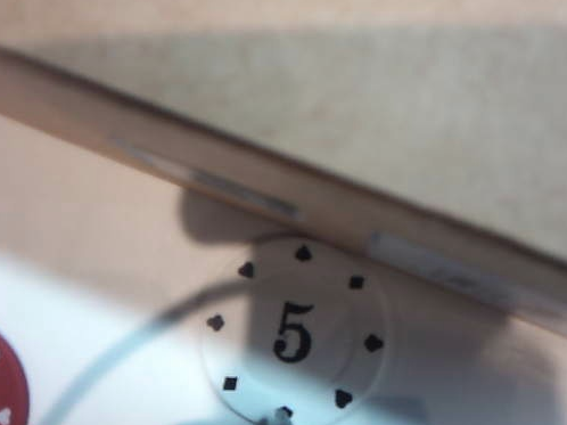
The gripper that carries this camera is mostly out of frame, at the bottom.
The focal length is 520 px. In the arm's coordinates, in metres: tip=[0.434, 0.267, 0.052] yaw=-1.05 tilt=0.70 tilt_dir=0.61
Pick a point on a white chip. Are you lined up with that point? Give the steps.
White chip: pixel (295, 336)
Going straight down, the gripper lands at: (282, 410)
Gap right in the picture ≈ 0.003 m
Gap up in the picture ≈ 0.015 m
Picture right, in the arm's axes = (cos(yaw), sin(yaw)) = (cos(-1.05), sin(-1.05)) = (0.498, -0.867)
Picture up, in the arm's axes = (-sin(yaw), cos(yaw)) = (0.867, 0.498)
Move = gap right × picture right + gap up × picture up = 0.003 × (0.498, -0.867) + 0.015 × (0.867, 0.498) = (0.014, 0.005) m
Target = tip + move = (0.434, 0.267) + (0.014, 0.005) = (0.448, 0.272) m
Distance to move = √(0.014² + 0.005²) = 0.015 m
Lined up (within 0.02 m)? 0.015 < 0.02, so yes
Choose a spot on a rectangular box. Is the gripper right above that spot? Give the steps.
Rectangular box: pixel (430, 119)
Going straight down, the gripper lands at: (282, 410)
Gap right in the picture ≈ 0.021 m
Gap up in the picture ≈ 0.037 m
Picture right, in the arm's axes = (cos(yaw), sin(yaw)) = (cos(-1.05), sin(-1.05)) = (0.498, -0.867)
Picture up, in the arm's axes = (-sin(yaw), cos(yaw)) = (0.867, 0.498)
Move = gap right × picture right + gap up × picture up = 0.021 × (0.498, -0.867) + 0.037 × (0.867, 0.498) = (0.043, 0.000) m
Target = tip + move = (0.434, 0.267) + (0.043, 0.000) = (0.477, 0.267) m
Distance to move = √(0.043² + 0.000²) = 0.043 m
Lined up (within 0.02 m)? 0.043 ≥ 0.02, so no
